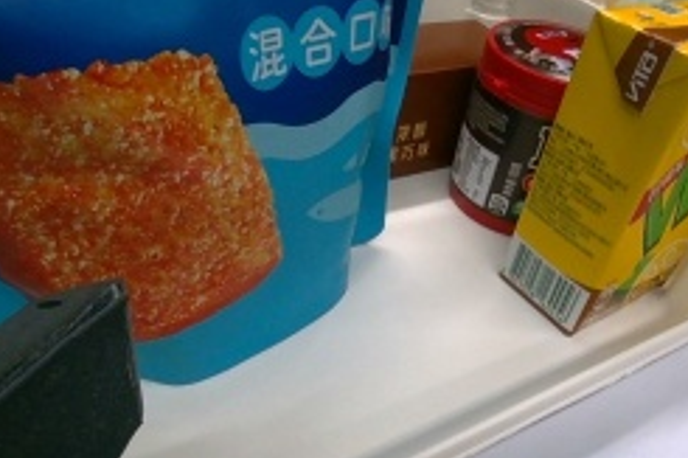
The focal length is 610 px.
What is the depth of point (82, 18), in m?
0.12
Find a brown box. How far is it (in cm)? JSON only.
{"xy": [447, 54], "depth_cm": 27.7}
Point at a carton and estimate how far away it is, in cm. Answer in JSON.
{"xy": [683, 68], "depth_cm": 16.8}
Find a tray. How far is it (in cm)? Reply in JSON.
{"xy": [273, 448], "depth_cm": 18.2}
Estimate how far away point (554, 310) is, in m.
0.23
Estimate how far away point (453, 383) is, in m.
0.21
